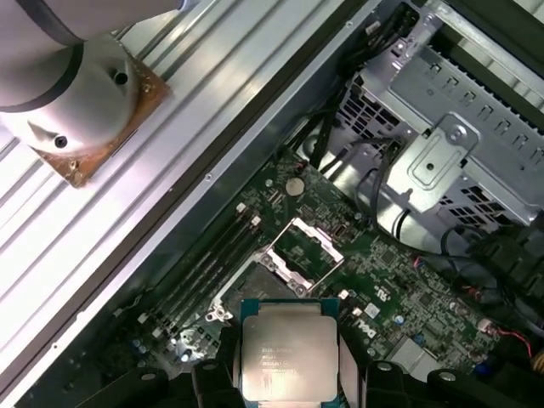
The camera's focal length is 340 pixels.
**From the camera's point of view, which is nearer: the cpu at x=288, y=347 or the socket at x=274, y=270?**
The cpu.

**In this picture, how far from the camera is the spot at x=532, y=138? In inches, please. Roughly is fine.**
About 11 inches.

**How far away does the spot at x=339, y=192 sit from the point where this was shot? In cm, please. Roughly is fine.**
About 36 centimeters.

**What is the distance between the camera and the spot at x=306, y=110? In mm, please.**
About 344 millimeters.

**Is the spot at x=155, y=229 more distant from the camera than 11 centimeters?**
Yep.

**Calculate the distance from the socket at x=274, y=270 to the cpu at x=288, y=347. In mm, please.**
About 199 millimeters.

